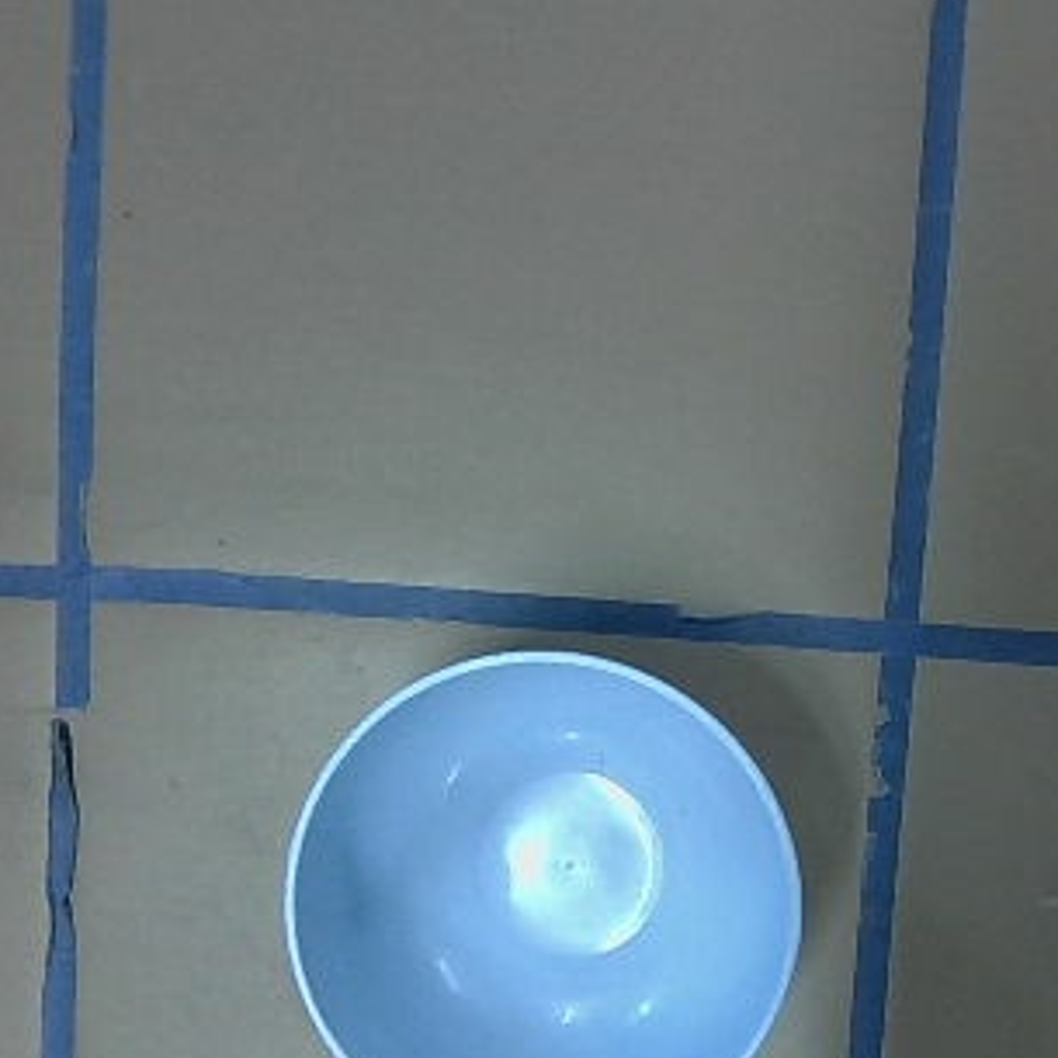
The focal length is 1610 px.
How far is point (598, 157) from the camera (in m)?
0.456
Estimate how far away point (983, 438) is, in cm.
46.0
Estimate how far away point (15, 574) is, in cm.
47.4
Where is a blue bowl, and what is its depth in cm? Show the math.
Location: (542, 889)
Edges: (286, 907), (799, 907)
Span in pixels = 799 - 286 = 513 px
Real span: about 13.6 cm
Depth = focal length * real span / span in pixels = 1610 * 13.6 / 513 = 42.7 cm
